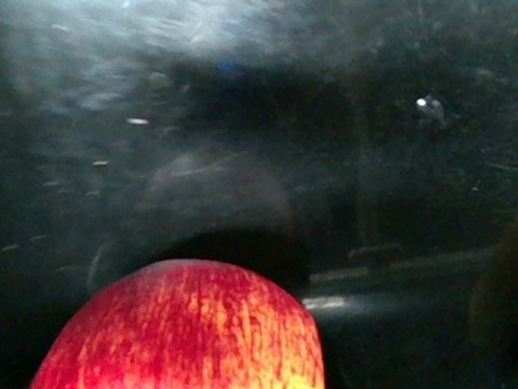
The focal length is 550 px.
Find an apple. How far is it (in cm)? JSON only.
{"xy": [178, 376], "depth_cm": 10.3}
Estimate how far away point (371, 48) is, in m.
0.154
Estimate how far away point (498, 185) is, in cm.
16.5
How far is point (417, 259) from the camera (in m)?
0.172
